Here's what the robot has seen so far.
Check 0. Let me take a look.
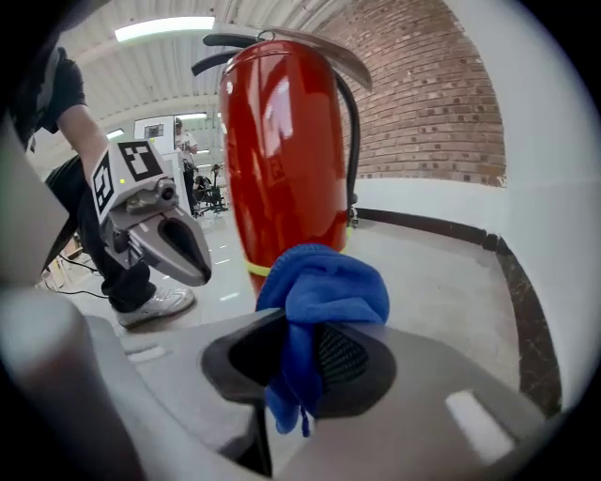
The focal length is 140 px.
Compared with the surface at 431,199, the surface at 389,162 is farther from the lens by 7.4 inches.
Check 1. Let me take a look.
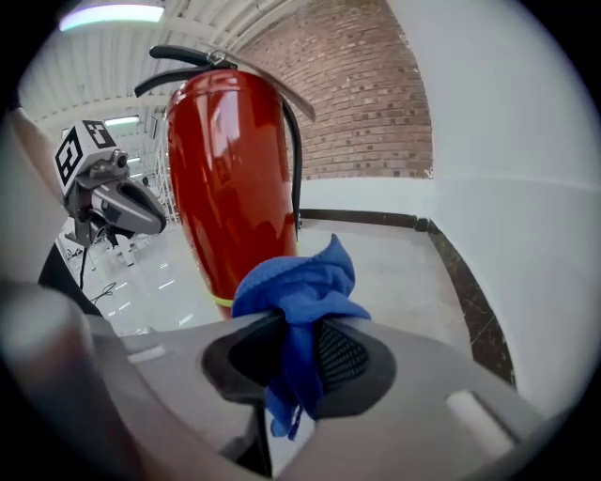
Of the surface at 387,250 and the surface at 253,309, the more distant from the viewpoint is the surface at 387,250.
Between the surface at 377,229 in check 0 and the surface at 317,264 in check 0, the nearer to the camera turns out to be the surface at 317,264 in check 0.
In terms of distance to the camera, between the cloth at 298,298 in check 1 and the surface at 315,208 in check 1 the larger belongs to the surface at 315,208 in check 1.
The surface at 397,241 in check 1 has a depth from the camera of 27.0 inches.
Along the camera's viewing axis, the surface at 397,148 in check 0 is 32.5 inches out.
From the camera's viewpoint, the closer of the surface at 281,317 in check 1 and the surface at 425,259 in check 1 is the surface at 281,317 in check 1.
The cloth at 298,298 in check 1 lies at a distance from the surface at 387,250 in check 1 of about 25.5 inches.
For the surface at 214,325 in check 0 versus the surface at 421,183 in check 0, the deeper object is the surface at 421,183 in check 0.
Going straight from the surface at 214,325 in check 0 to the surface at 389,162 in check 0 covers 50.6 inches.
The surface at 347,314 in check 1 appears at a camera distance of 3.6 inches.
